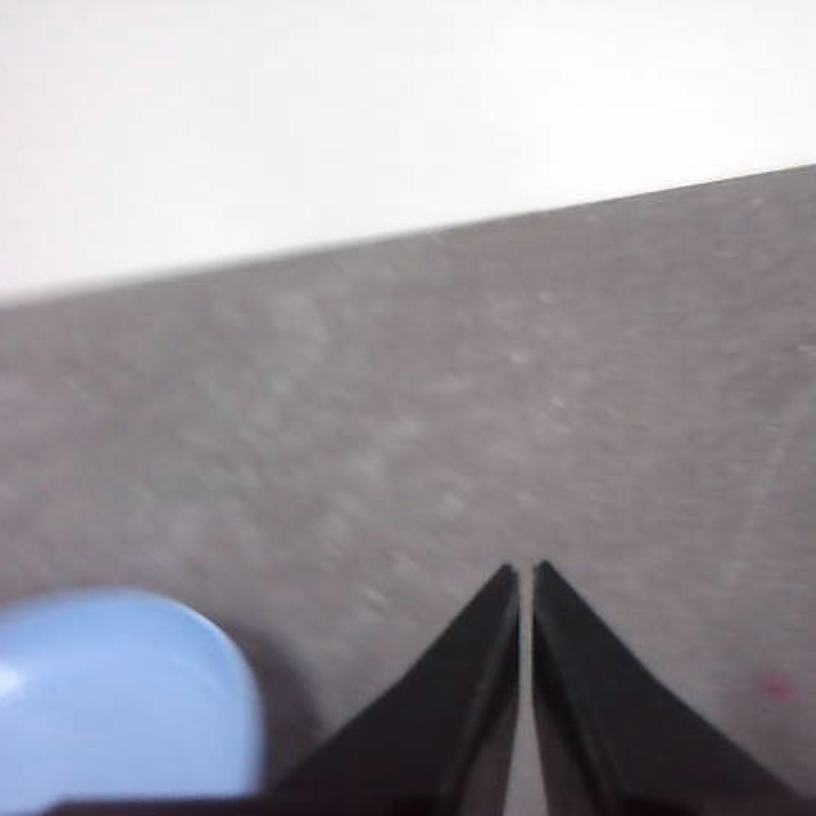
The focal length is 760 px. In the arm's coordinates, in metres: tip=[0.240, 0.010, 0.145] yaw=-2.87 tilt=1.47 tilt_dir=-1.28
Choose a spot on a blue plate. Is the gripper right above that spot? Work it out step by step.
Blue plate: at (101, 697)
Going straight down, the gripper lands: below the image
Gap right in the image ~ -0.191 m
Gap up in the image ~ 0.116 m
Image right, in the arm's axes = (cos(yaw), sin(yaw)) = (cos(-2.87), sin(-2.87)) = (-0.963, -0.268)
Image up, in the arm's axes = (-sin(yaw), cos(yaw)) = (0.268, -0.963)
Move = gap right * image right + gap up * image up = -0.191 * (-0.963, -0.268) + 0.116 * (0.268, -0.963) = (0.215, -0.061) m
Target = tip + move = (0.240, 0.010) + (0.215, -0.061) = (0.455, -0.051) m
Length of the move = sqrt(0.215**2 + (-0.061)**2) = 0.223 m
Lined up (within 0.02 m)? 0.223 >= 0.02, so no
